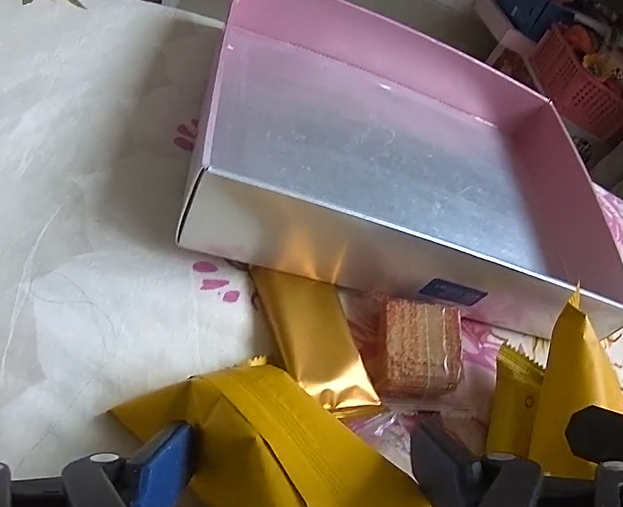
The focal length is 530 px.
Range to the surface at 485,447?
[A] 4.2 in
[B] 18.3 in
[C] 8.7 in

[C] 8.7 in

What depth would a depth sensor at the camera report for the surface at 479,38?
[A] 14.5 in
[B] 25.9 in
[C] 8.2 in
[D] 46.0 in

[D] 46.0 in

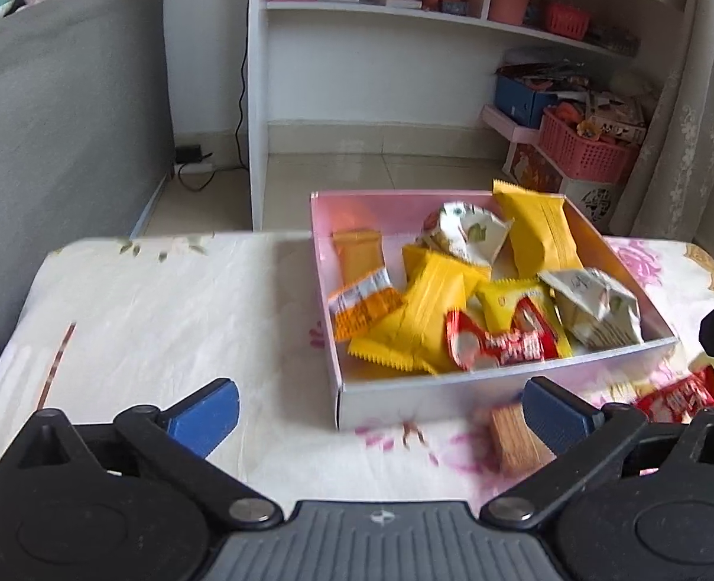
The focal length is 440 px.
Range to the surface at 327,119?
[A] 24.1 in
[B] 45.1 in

[B] 45.1 in

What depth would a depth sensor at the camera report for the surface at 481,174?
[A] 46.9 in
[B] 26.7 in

[A] 46.9 in

